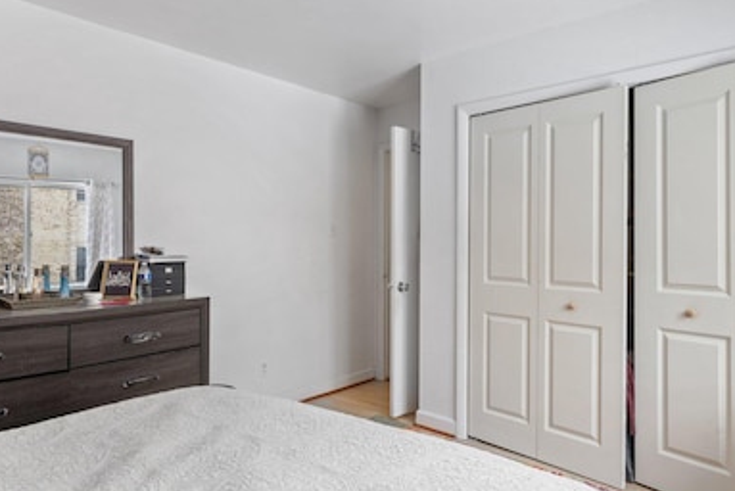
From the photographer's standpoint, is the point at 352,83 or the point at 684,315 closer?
the point at 684,315

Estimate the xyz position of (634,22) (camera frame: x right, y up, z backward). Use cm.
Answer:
(141, 119, -278)

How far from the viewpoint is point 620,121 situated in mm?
2779

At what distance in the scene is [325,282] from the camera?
174 inches

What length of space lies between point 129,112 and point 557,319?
2.85 metres

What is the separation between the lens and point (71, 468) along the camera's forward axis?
1.19m

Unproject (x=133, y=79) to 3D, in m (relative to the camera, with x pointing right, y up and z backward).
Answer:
(-1.45, 1.02, -3.08)

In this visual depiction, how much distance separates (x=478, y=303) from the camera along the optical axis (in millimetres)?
3373

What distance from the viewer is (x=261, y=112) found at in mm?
3855

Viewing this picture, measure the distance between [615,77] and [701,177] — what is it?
2.31ft

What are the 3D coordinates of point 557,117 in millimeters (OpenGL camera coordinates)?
(1087, 738, -3003)

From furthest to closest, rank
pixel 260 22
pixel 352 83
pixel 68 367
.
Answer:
pixel 352 83, pixel 260 22, pixel 68 367

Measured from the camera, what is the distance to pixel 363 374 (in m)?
4.83

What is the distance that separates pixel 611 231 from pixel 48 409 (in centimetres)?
292

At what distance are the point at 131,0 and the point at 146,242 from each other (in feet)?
4.53

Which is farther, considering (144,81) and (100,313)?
(144,81)

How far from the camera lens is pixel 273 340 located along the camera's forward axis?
396 cm

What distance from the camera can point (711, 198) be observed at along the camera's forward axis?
2.55m

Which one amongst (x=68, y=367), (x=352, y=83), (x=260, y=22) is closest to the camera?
(x=68, y=367)

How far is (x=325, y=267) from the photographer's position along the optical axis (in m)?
4.42

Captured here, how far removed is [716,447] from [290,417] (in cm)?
217

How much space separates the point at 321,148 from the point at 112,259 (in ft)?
6.75

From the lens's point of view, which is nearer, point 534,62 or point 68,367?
point 68,367
